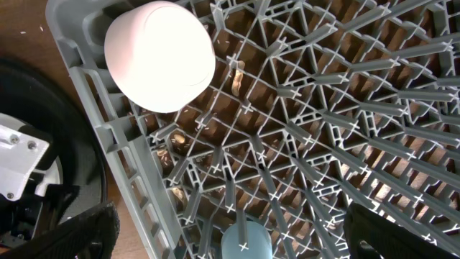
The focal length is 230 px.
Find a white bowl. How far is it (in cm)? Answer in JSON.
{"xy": [160, 60], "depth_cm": 22.3}
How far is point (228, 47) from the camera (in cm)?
32.6
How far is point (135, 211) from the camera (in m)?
0.27
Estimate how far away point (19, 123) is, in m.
0.26
